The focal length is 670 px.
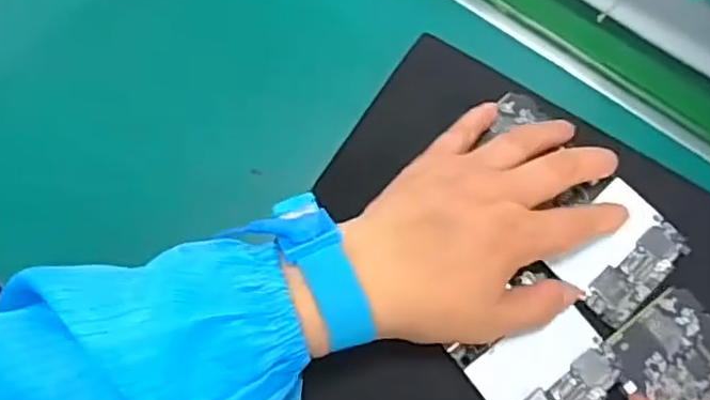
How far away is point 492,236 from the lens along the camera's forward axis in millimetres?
313

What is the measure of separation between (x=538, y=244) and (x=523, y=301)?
2.8 centimetres

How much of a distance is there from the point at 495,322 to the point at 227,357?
0.405 ft

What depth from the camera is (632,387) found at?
339 millimetres

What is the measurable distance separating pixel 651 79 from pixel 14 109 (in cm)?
41.0

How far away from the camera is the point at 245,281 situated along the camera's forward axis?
0.948ft

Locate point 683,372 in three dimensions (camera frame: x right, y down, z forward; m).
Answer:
(0.170, 0.088, 0.342)

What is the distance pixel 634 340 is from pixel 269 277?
19.6cm

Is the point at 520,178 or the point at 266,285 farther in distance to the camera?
the point at 520,178

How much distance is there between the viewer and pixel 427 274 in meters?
0.30

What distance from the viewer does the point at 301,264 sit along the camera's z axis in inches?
11.53

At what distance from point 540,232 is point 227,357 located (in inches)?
6.13

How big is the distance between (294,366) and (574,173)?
169mm

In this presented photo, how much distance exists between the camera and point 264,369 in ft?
0.93

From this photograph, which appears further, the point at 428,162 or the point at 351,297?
the point at 428,162

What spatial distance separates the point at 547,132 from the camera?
1.173ft

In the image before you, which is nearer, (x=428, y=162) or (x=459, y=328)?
(x=459, y=328)

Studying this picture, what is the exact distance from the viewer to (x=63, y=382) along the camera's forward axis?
0.27m

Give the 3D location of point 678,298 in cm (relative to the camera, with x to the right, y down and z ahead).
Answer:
(17.5, 5.3, 35.7)

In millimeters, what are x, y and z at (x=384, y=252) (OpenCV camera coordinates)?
(14, 23, 299)

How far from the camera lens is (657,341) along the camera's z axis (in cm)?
34.7
